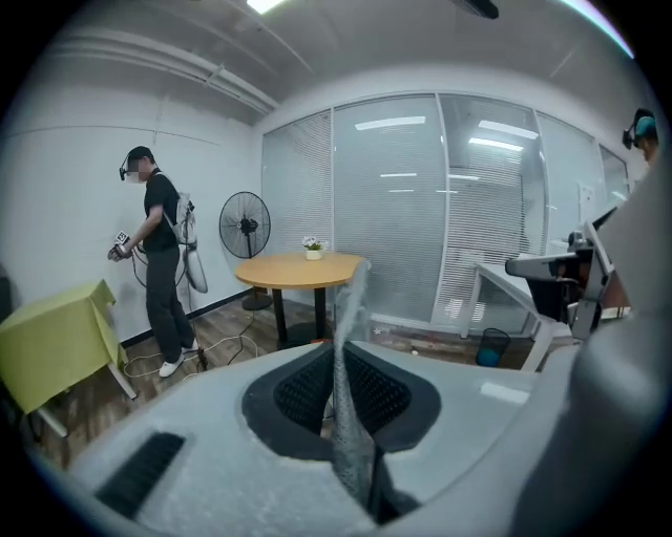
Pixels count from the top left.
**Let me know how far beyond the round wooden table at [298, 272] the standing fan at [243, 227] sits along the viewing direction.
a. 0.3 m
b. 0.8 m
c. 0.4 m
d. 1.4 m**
b

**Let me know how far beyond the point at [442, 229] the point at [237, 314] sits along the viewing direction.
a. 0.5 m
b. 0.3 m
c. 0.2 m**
a

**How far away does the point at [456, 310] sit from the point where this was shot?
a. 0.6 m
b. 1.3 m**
b

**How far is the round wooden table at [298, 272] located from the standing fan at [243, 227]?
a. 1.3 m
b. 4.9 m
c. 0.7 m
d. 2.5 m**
a

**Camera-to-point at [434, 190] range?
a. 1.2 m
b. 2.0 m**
a

